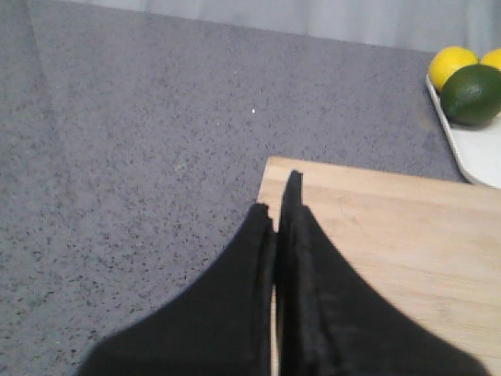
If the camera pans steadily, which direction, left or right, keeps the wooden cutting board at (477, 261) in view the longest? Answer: right
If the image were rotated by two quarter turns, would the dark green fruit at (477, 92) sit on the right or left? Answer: left
